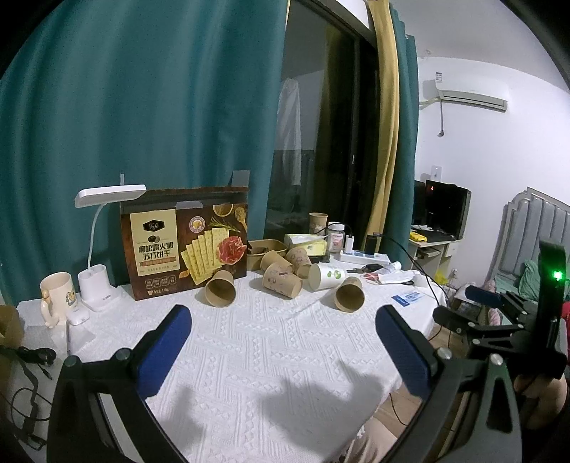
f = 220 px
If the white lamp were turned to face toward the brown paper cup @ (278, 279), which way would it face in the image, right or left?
right
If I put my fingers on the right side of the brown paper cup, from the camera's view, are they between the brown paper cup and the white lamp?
no
